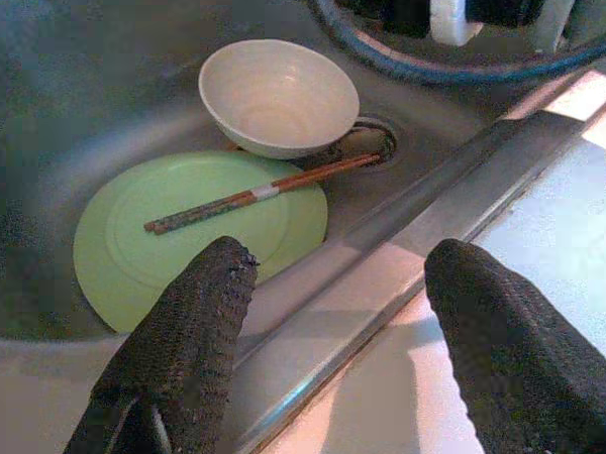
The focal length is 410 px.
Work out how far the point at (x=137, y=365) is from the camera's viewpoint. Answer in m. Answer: 0.063 m
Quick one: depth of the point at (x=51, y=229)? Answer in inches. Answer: 13.8 in
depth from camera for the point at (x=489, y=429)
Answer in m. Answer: 0.073 m
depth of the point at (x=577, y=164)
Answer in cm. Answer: 16.7 cm
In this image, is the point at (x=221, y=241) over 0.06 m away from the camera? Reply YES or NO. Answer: YES
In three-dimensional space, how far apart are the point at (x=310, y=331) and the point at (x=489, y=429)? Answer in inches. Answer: 2.3 in
